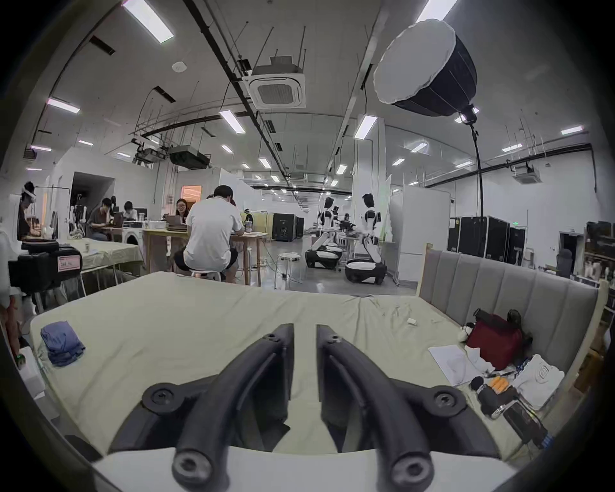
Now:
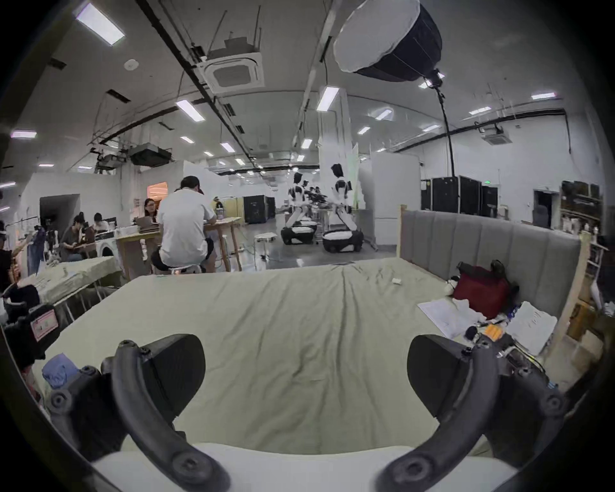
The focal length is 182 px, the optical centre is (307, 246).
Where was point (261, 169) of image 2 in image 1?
[295, 189]
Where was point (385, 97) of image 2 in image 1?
[421, 130]
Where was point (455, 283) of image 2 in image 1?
[469, 330]
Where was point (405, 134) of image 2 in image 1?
[439, 169]
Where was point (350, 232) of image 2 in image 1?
[373, 263]
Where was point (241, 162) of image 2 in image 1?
[275, 179]
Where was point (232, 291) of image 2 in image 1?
[247, 304]
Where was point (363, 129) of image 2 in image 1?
[397, 161]
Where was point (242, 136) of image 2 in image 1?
[280, 154]
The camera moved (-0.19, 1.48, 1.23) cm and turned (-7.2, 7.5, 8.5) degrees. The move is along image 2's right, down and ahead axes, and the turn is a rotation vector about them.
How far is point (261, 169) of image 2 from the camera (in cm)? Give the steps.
Match in image 1: (295, 189)
Lens distortion: small
With the camera's turn undone = (295, 189) rotated by (7.2, -7.5, -8.5) degrees = (259, 166)
Parallax in y = 166 - 169 = -3 px, too small to triangulate
Depth ~ 774.8 cm
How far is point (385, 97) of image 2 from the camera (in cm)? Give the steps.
Match in image 1: (421, 130)
Lens distortion: too large to triangulate
Depth ~ 499.1 cm
